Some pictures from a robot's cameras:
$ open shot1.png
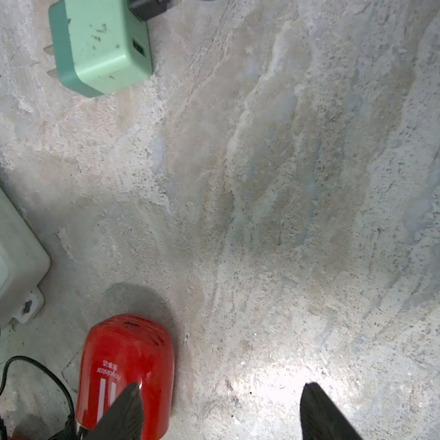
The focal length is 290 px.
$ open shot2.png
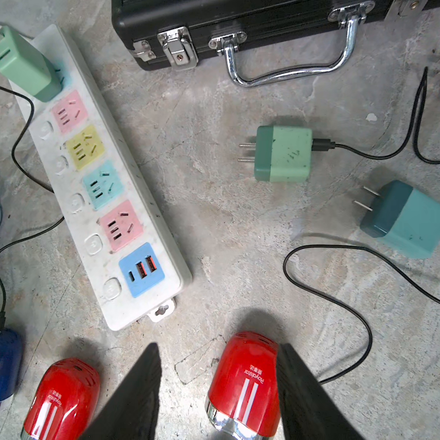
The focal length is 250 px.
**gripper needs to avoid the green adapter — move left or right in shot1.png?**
right

